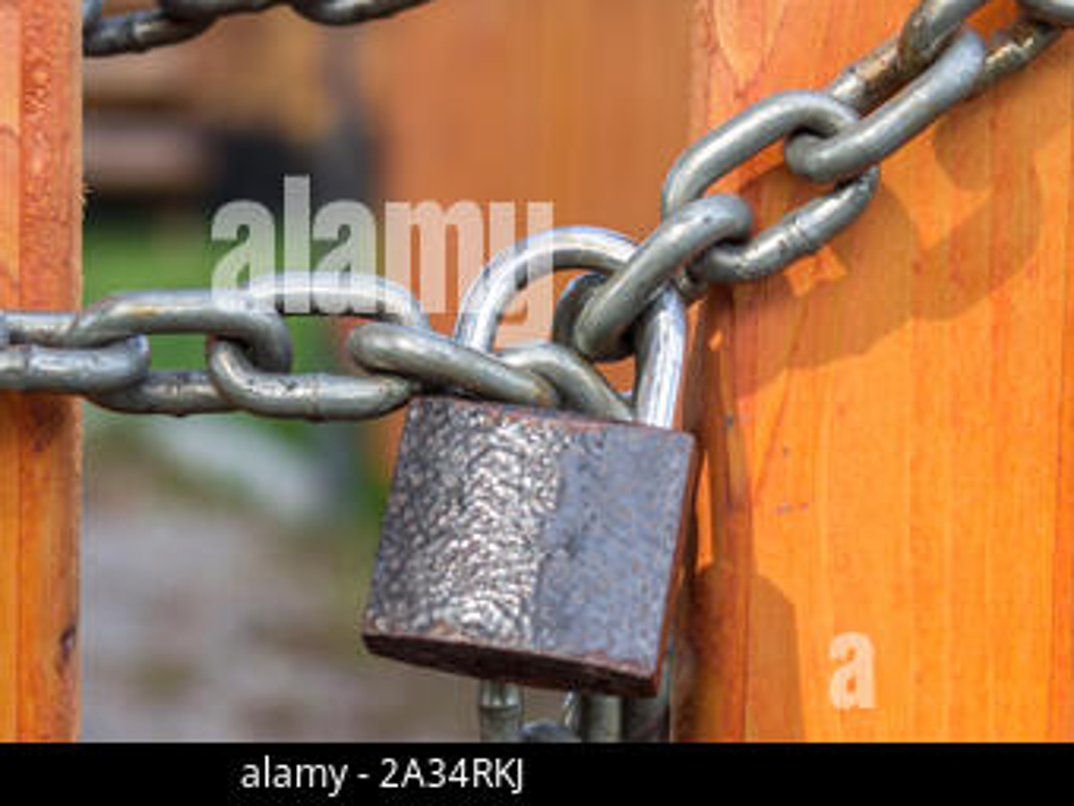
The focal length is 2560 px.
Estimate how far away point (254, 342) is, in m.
0.539
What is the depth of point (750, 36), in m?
0.551
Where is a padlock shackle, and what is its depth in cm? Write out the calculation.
Pixel: (589, 257)
Edge pixels: (494, 260), (680, 358)
Size in pixels = √((680 − 494)² + (358 − 260)²) = 210 px
Actual size ≈ 4.4 cm
Distance from the camera = focal length × actual size ÷ size in pixels = 2560 × 4.4 ÷ 210 = 53.6 cm
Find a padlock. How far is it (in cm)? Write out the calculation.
Pixel: (538, 519)
Edge pixels: (497, 677), (620, 238)
Size in pixels = √((620 − 497)² + (677 − 238)²) = 456 px
Actual size ≈ 9.2 cm
Distance from the camera = focal length × actual size ÷ size in pixels = 2560 × 9.2 ÷ 456 = 51.6 cm
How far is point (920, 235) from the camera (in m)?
0.552
